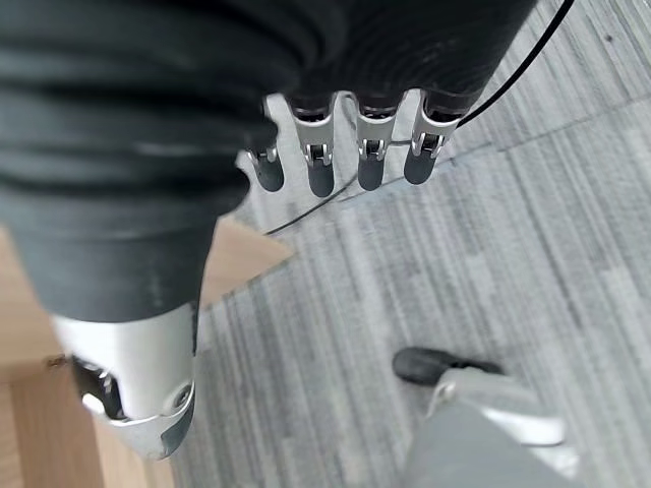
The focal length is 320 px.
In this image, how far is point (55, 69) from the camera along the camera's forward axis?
1.42 inches

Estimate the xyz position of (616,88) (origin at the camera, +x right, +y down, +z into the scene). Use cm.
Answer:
(54.1, -30.2, 55.4)

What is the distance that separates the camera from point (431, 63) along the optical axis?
69 mm

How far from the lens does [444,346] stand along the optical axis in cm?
55.5

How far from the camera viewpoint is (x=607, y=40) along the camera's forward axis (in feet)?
1.862

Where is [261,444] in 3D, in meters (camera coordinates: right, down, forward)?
(-0.093, 0.350, 0.605)

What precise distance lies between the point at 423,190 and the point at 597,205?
28.1 cm

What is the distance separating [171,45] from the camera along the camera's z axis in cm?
3.8

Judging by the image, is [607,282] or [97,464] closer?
[607,282]

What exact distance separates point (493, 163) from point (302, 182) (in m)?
0.354

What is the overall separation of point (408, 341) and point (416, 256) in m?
0.152

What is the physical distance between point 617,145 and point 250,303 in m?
0.713

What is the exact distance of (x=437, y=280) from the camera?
1.873 feet

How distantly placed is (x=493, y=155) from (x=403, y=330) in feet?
1.175

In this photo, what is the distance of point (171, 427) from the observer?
0.324 ft

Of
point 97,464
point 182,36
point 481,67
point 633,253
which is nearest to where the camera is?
point 182,36

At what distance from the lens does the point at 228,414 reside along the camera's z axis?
2.057 ft

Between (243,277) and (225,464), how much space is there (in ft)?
1.190

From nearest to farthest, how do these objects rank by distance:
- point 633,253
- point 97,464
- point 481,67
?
point 481,67, point 633,253, point 97,464

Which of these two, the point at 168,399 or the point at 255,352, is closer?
the point at 168,399

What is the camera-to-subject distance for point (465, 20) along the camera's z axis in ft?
0.197

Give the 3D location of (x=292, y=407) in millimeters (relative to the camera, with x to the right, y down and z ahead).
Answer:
(-35, 277, 600)

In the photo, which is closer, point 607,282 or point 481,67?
point 481,67
